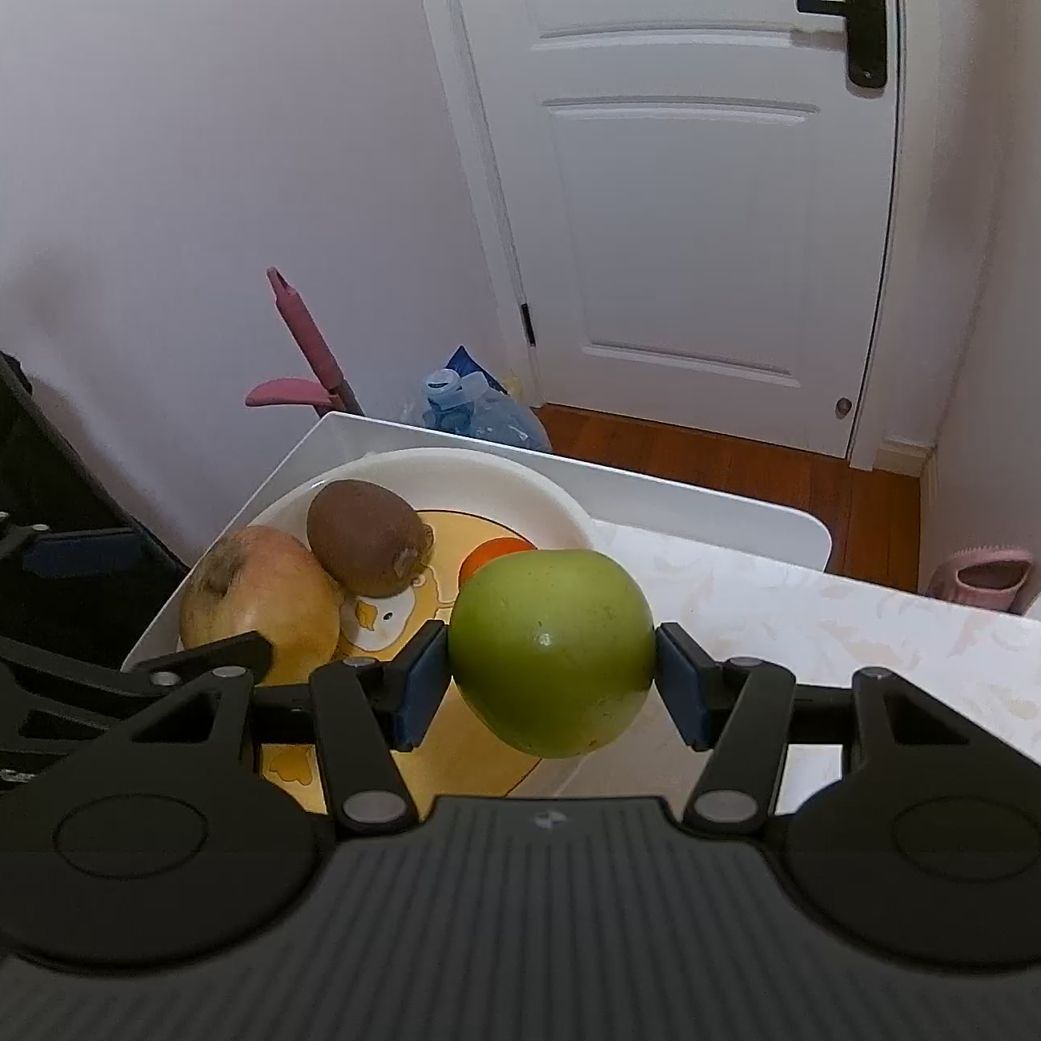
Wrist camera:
1. Which way, rightward or leftward in the camera's view, must the green apple be slid to knock into the kiwi?
leftward
2. To correct an aim that landed on the kiwi when the green apple was the target, which way in the image should it move, left or right?
right
3. Under the convention that brightness falls off with distance from the lens in a depth image, which object shows up more dimly, the kiwi or the green apple?
the kiwi
4. If a sonar at the camera pinged, whose echo would come back first, the kiwi or the green apple?
the green apple
